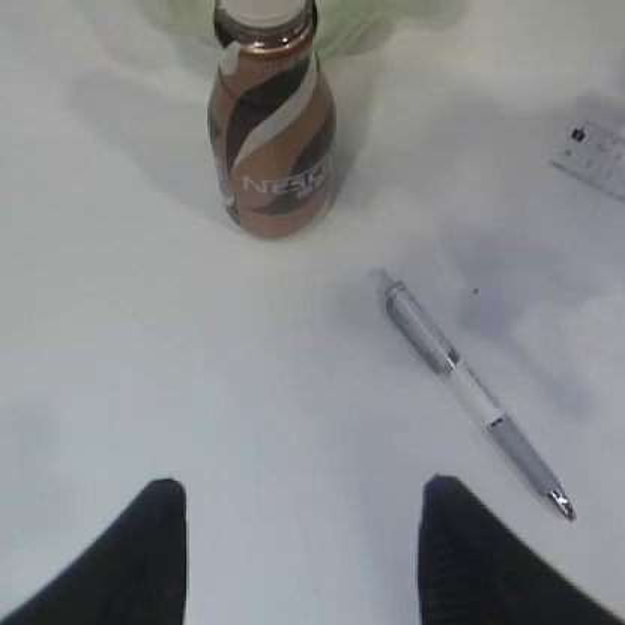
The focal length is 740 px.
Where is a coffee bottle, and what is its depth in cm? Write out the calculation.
Pixel: (269, 126)
Edges: (208, 119), (335, 119)
Apparent span = 335 - 208 = 127 px
Actual span ≈ 5.4 cm
Depth = focal length × actual span / apparent span = 740 × 5.4 / 127 = 31.5 cm
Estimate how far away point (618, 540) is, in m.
0.342
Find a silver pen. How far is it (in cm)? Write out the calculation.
Pixel: (472, 394)
Edges: (376, 274), (573, 518)
Apparent span = √((573 - 376)² + (518 - 274)²) = 314 px
Actual span ≈ 15.0 cm
Depth = focal length × actual span / apparent span = 740 × 15.0 / 314 = 35.4 cm
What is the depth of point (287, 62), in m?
0.268
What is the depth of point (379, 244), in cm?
38.8
